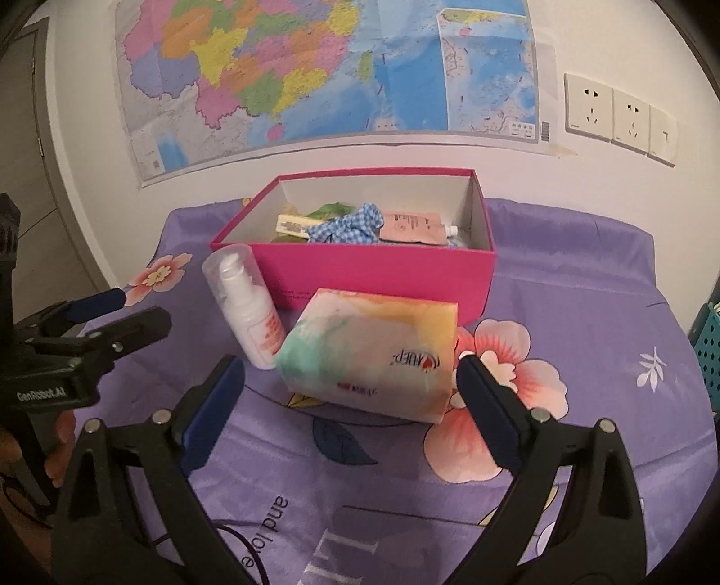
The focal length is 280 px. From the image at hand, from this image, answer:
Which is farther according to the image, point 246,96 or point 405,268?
point 246,96

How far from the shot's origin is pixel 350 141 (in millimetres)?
378

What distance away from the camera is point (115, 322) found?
0.328 feet

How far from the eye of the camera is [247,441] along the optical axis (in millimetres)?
188

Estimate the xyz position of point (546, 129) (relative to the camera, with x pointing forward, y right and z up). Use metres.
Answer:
(0.262, 0.270, 0.209)

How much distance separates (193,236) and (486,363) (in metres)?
0.59

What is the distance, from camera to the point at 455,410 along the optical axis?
18.8 centimetres

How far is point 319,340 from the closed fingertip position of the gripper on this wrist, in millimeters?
70

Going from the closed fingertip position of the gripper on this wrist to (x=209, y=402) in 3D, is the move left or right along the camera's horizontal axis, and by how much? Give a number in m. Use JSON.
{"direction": "left", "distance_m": 0.045}

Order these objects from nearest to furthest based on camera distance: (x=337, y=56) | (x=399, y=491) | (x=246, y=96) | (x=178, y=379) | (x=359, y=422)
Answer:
(x=399, y=491) < (x=359, y=422) < (x=178, y=379) < (x=337, y=56) < (x=246, y=96)

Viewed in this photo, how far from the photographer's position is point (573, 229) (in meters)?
0.30

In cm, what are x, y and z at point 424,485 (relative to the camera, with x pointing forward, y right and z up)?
(14.5, 5.1, -13.7)

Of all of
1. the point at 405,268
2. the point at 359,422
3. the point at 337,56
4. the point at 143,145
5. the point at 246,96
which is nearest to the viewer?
the point at 359,422

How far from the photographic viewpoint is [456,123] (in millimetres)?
312

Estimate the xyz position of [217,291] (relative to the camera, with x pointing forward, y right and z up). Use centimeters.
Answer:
(20.4, -10.5, -0.7)

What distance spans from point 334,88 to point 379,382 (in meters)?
0.38

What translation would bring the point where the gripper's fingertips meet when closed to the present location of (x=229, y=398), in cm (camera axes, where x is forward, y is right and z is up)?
(-4.2, -4.5, -0.6)

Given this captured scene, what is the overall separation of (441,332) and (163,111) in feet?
2.23

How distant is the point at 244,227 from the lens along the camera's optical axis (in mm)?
324

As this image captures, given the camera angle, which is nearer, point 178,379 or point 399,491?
point 399,491

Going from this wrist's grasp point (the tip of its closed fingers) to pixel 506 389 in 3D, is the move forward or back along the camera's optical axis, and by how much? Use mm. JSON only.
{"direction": "back", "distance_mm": 50}

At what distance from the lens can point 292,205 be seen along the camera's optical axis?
15.25 inches

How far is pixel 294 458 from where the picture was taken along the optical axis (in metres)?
0.17

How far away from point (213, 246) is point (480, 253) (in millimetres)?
259

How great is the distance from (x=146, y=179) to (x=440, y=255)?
2.539 feet

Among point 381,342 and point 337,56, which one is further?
point 337,56

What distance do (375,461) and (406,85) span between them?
41.9 cm
